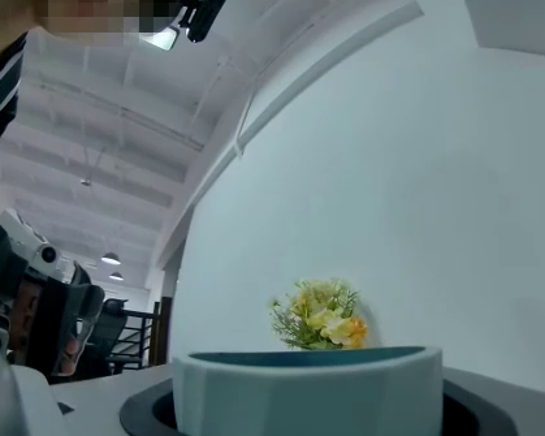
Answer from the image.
* **Euclidean the flowers located at (320, 313)–the surface at (415, 172):** 0.332 meters.
* **sensor-to-flowers located at (320, 313) distance:** 0.273 meters.
* **line length the surface at (210, 311) to the surface at (357, 320):** 0.813 meters.
* **farther from lens, the surface at (362, 150) or the surface at (415, 172):** The surface at (362, 150).
* **viewer distance to the surface at (357, 320):** 0.261 meters.
* **farthest of the surface at (210, 311) and the surface at (171, 146):** The surface at (171, 146).
